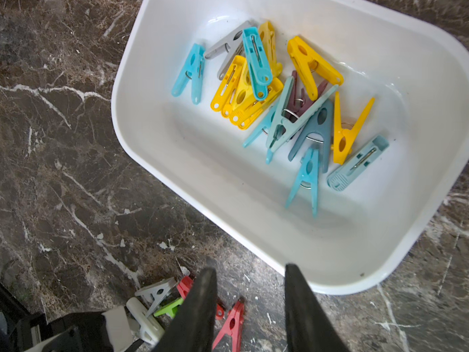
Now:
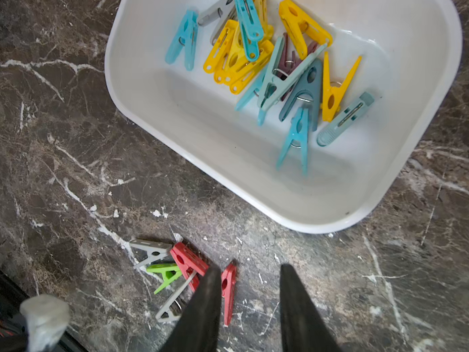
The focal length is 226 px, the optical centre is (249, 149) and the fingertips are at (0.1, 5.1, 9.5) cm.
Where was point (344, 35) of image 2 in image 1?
[356, 75]
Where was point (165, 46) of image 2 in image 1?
[172, 79]
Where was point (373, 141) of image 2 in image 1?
[389, 186]
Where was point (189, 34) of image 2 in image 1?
[196, 68]
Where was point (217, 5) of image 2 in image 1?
[224, 40]
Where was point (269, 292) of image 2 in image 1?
[278, 333]
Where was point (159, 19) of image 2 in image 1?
[165, 54]
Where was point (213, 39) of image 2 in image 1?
[220, 74]
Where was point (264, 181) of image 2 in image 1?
[271, 220]
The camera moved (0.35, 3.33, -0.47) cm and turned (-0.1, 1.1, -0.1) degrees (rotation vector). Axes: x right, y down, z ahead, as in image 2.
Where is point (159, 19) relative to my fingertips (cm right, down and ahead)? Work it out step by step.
In image 1: (165, 54)
Lens distortion: small, but non-square pixels can throw off triangulation
Estimated depth ≈ 22.4 cm
Right of the camera ≈ -8.9 cm
Down from the camera ≈ -12.1 cm
Offset = (right, down, depth) - fingertips = (-8.9, -12.1, 22.4) - (0.1, 5.1, 9.5) = (-9.0, -17.2, 12.9) cm
Is that point where the fingertips would close? no
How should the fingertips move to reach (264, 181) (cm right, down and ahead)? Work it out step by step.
In image 1: (271, 220)
Lens distortion: small
With the camera's turn undone = (271, 220) rotated by (0.1, -1.1, 0.1) degrees = (266, 219)
Parallax in y = 219 - 181 = 38 px
Pixels from centre = 219 - 149 = 70 px
Depth = (focal length * move down - pixels from centre * move ahead) / parallax = (226 * 3.33 - 70 * (-0.47)) / 38 = (752.58 - (-32.9)) / 38 = 785.48 / 38 = 20.7 cm
Right of the camera ≈ 1.4 cm
Down from the camera ≈ 2.7 cm
Offset = (right, down, depth) - fingertips = (1.4, 2.7, 20.7) - (0.1, 5.1, 9.5) = (1.3, -2.4, 11.2) cm
Is that point where the fingertips would close? no
